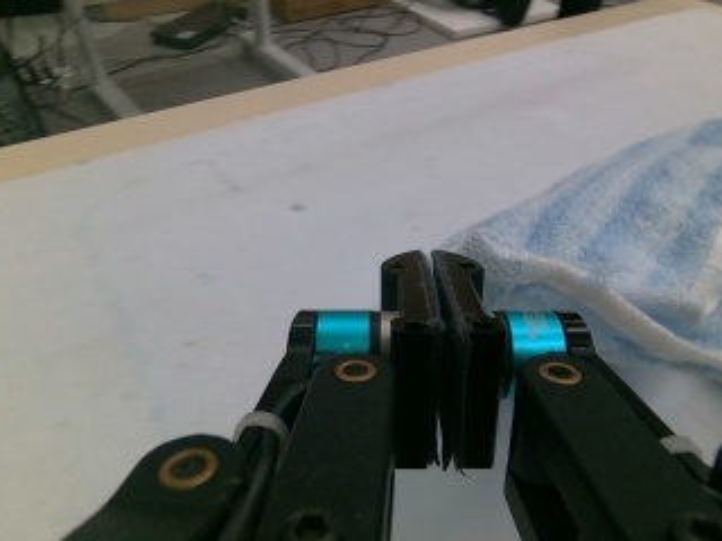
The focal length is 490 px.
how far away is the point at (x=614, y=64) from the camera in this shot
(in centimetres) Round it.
It's 38 centimetres away.

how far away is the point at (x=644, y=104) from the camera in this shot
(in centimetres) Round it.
It's 34 centimetres away.

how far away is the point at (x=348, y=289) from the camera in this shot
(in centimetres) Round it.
It's 21 centimetres away.

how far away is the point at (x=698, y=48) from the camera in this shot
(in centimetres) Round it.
It's 41 centimetres away.

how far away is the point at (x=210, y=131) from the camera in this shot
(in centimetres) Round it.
It's 29 centimetres away.

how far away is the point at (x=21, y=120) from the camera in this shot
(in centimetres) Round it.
It's 128 centimetres away.

